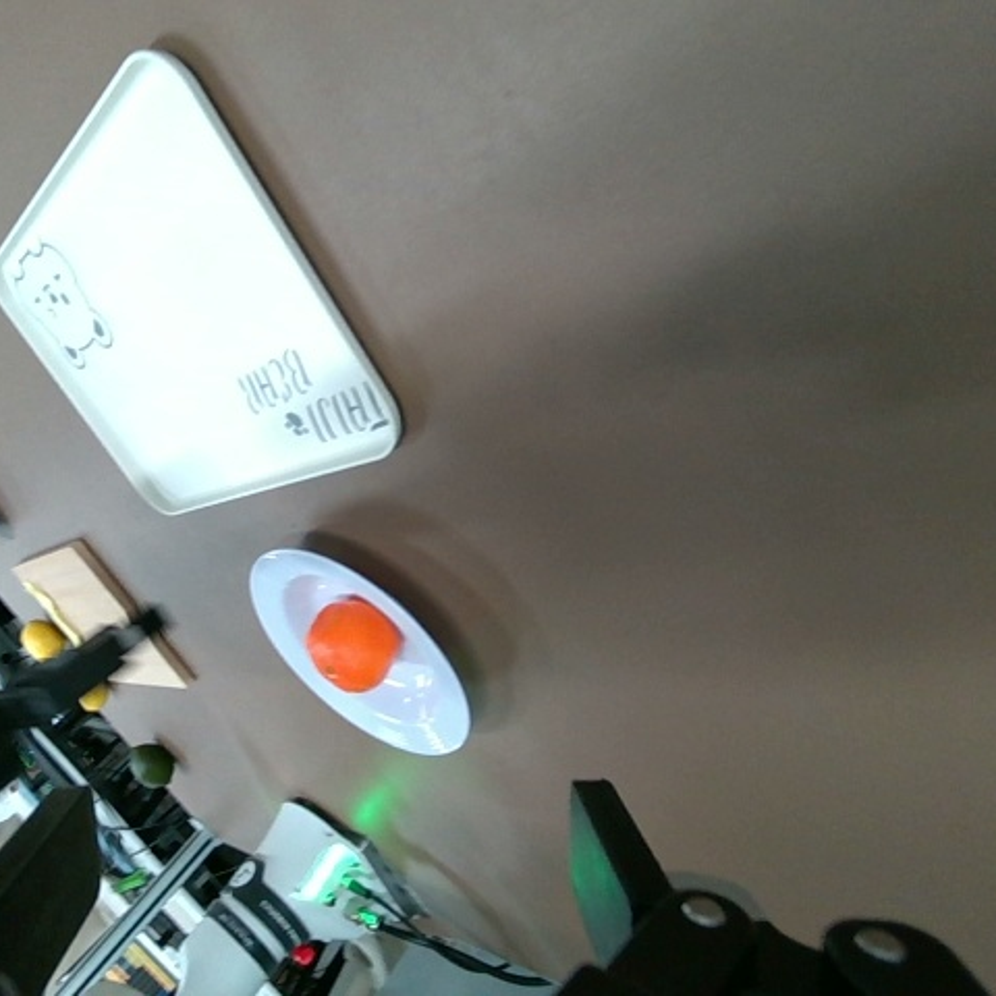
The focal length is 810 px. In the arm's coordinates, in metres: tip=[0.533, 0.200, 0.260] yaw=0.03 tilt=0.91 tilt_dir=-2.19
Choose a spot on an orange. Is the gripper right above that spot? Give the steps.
Orange: at (353, 642)
Where the gripper would land: (768, 270)
Error right in the image ≈ -0.180 m
Error up in the image ≈ -0.347 m
Image right, in the arm's axes = (cos(yaw), sin(yaw)) = (cos(0.03), sin(0.03)) = (1.000, 0.030)
Image up, in the arm's axes = (-sin(yaw), cos(yaw)) = (-0.030, 1.000)
Move = error right * image right + error up * image up = -0.180 * (1.000, 0.030) + (-0.347) * (-0.030, 1.000) = (-0.170, -0.352) m
Target = tip + move = (0.533, 0.200) + (-0.170, -0.352) = (0.363, -0.152) m
Length of the move = sqrt((-0.170)^2 + (-0.352)^2) = 0.391 m
Lined up (within 0.02 m)? 0.391 >= 0.02, so no
